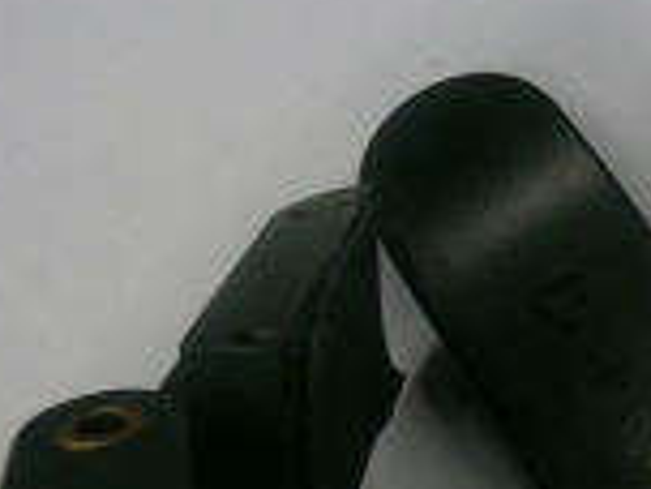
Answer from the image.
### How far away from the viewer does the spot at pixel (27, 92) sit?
14.1 cm

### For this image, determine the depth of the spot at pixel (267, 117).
12.9 cm

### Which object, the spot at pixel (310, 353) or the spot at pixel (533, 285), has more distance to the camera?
The spot at pixel (533, 285)

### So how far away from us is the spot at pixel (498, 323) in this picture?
9.8 cm

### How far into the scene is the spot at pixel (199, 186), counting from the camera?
12.9 cm

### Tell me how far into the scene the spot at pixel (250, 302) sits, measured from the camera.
7.7 cm

